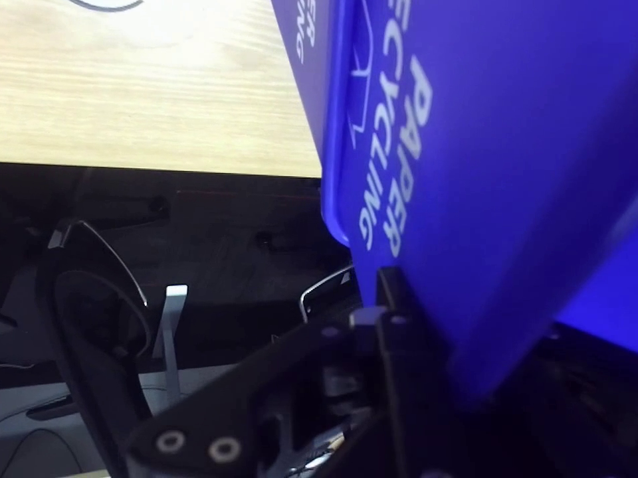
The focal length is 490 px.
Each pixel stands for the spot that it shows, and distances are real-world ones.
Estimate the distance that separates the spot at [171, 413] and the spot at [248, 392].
The straight-line distance between the spot at [171, 413] and the spot at [248, 392] is 15 mm.

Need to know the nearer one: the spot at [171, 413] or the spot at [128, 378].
The spot at [171, 413] and the spot at [128, 378] differ in depth, and the closer of them is the spot at [171, 413].

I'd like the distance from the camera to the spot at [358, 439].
The spot at [358, 439] lies at roughly 88 mm from the camera.

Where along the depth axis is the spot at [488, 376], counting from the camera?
From where the picture was taken, the spot at [488, 376] is about 98 mm away.

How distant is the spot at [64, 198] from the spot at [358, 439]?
The distance from the spot at [358, 439] to the spot at [64, 198] is 1683 mm.

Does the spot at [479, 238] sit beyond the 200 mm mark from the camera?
No.

